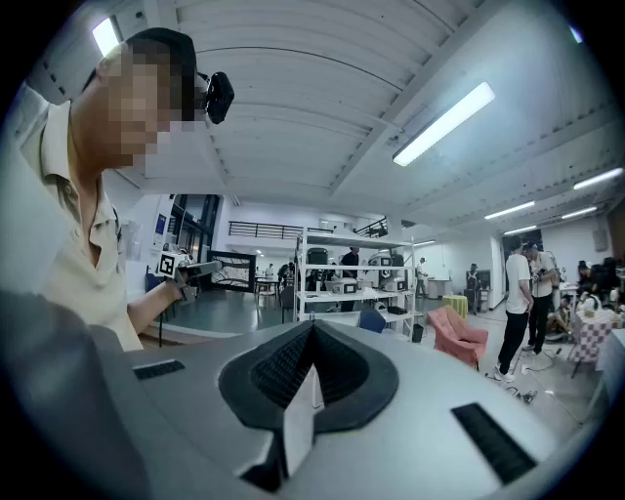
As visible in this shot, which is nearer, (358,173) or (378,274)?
(358,173)

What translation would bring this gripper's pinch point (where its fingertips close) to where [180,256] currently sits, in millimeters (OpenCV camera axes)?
(-383, -32, 235)

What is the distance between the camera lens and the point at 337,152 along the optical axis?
177.1 cm

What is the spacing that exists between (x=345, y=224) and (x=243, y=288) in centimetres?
723.3

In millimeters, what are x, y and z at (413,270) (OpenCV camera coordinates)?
(1763, 372, 2311)

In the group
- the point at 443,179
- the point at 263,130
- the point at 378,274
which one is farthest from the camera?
the point at 378,274

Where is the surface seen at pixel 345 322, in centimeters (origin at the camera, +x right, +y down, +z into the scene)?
(44.0, 104.7, 193.8)

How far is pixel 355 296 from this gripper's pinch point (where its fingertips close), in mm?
2061

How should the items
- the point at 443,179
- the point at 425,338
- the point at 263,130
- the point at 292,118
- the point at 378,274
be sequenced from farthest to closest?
the point at 378,274, the point at 425,338, the point at 443,179, the point at 263,130, the point at 292,118

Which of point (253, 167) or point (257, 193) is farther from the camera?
point (257, 193)

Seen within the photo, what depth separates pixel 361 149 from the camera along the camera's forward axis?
5.126 ft

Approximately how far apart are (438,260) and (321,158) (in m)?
5.672

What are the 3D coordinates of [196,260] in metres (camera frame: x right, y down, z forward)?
(-4.787, 0.457, 5.068)

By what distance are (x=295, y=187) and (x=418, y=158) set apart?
2044 mm

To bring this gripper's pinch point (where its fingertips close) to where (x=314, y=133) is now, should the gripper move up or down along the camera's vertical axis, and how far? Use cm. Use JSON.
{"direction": "up", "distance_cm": 140.8}

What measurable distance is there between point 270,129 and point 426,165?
2.241 metres

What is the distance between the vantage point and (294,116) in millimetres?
1227

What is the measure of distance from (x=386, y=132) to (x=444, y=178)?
1729 mm

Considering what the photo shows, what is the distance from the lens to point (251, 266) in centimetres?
40.3

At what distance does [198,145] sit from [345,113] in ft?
5.646

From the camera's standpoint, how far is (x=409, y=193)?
2.605 m

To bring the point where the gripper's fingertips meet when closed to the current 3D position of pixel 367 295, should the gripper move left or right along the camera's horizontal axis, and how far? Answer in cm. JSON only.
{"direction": "right", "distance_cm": 78.9}

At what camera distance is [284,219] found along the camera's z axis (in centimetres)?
731.6

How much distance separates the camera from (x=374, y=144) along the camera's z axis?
1.318 meters

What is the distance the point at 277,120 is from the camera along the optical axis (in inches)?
49.99

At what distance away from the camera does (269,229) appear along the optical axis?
712.7 cm

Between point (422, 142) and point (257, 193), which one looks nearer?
point (422, 142)
